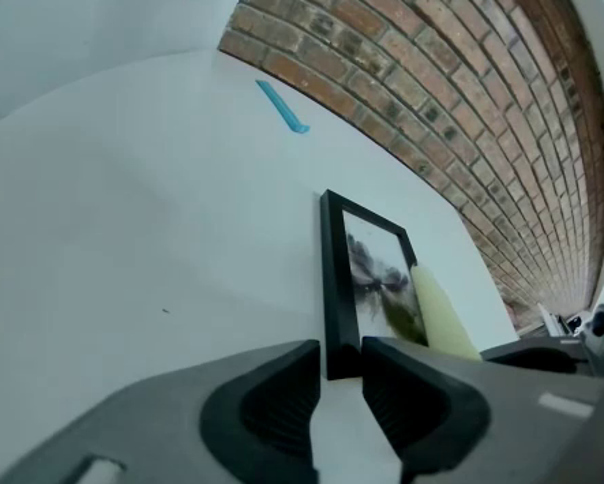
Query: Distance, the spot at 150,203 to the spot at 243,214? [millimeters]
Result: about 58 mm
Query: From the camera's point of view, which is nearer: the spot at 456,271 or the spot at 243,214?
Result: the spot at 243,214
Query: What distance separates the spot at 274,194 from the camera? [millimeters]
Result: about 168 mm
